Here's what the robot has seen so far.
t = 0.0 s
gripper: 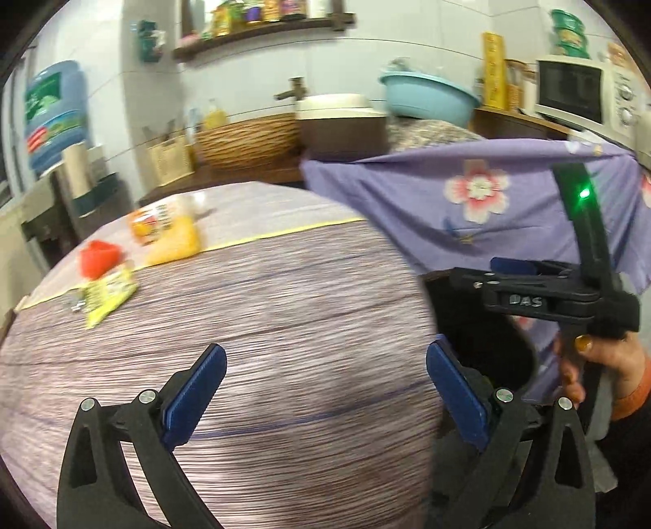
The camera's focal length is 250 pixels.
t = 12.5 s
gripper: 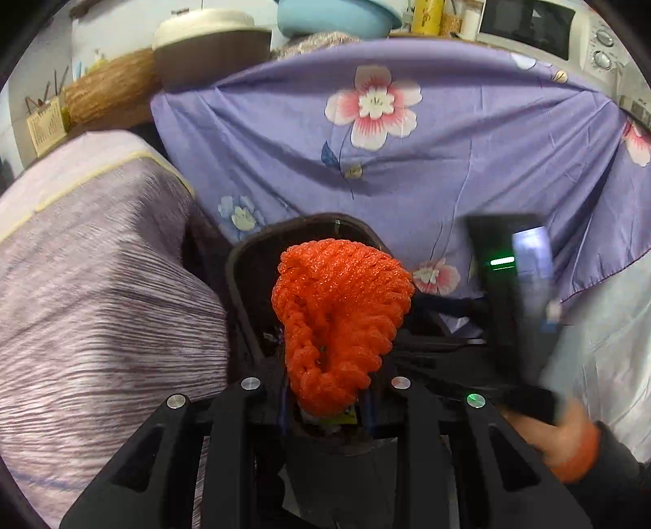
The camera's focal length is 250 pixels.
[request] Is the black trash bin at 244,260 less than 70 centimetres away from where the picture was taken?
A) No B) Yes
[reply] B)
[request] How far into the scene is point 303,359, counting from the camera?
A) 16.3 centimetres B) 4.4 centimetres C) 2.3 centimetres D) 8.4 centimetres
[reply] D)
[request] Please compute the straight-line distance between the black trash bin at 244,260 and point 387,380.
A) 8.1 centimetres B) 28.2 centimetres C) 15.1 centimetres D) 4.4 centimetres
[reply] B)
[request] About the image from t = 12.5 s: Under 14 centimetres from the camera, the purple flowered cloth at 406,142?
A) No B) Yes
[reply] A)
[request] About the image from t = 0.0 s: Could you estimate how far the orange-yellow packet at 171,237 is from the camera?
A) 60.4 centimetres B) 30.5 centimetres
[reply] B)
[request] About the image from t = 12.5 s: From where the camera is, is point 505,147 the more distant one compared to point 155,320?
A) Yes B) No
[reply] A)
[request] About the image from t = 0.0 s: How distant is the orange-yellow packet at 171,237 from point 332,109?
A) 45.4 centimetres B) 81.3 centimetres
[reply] A)
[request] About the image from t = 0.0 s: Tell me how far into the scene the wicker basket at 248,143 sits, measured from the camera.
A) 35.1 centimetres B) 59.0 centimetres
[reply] B)
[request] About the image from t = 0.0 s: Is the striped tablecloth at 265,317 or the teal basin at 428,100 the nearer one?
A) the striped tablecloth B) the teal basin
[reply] A)
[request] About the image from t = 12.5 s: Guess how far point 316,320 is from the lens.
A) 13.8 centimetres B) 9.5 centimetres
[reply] B)
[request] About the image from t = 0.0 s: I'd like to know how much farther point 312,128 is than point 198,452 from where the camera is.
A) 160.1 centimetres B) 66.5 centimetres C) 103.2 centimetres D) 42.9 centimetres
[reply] D)
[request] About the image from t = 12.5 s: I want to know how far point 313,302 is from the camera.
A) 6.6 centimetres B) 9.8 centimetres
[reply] B)
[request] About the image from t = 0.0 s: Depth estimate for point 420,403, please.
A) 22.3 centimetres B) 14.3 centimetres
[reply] B)
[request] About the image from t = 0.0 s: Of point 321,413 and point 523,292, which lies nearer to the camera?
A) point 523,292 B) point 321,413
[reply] A)
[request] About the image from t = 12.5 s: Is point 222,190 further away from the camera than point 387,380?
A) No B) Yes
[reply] B)
